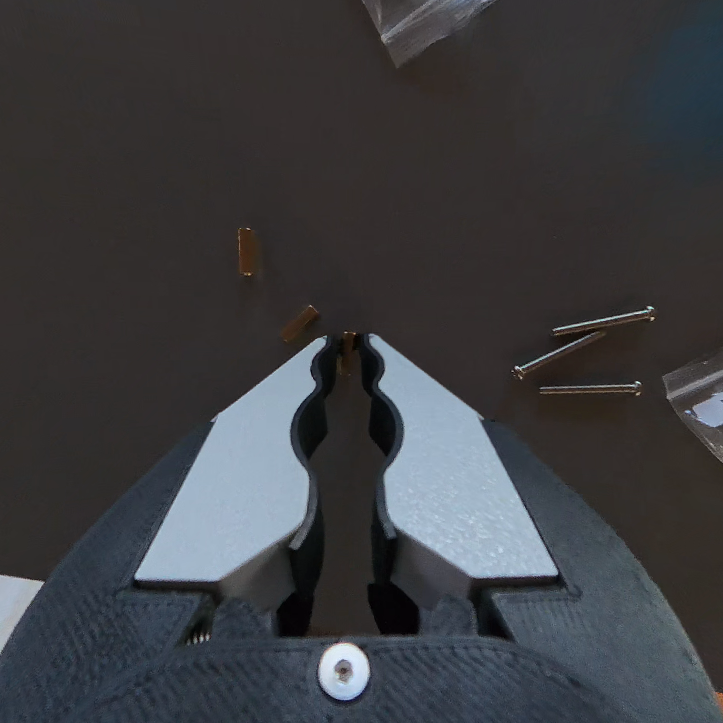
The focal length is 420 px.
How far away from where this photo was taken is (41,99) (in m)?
0.145

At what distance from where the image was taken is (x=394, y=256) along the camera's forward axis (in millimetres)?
155

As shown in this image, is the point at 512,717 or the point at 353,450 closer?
the point at 512,717

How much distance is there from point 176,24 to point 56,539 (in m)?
0.187

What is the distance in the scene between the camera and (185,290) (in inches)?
5.93

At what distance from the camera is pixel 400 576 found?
0.071m

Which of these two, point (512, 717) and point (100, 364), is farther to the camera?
point (100, 364)

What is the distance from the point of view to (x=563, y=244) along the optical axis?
0.159 m

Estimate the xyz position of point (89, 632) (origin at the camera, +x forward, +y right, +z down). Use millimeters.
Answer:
(55, -37, 37)

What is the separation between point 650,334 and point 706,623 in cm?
11.7

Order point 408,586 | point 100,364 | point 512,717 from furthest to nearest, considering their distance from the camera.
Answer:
1. point 100,364
2. point 408,586
3. point 512,717

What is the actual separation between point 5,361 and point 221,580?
140mm

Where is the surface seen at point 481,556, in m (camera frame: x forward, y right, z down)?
(0.067, 0.019, 0.031)

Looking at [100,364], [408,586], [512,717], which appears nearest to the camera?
[512,717]

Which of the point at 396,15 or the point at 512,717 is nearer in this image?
the point at 512,717

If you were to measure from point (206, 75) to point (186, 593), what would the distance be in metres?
0.161

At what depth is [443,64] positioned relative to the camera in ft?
0.504

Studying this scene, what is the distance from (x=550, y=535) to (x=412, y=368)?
2.16 inches

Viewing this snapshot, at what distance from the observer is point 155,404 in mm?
152

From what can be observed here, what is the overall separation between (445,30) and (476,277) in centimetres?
8.6

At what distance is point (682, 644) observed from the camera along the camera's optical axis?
0.183 feet

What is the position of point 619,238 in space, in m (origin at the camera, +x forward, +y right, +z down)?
(0.160, 0.095, -0.045)

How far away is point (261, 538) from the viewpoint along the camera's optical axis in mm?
68
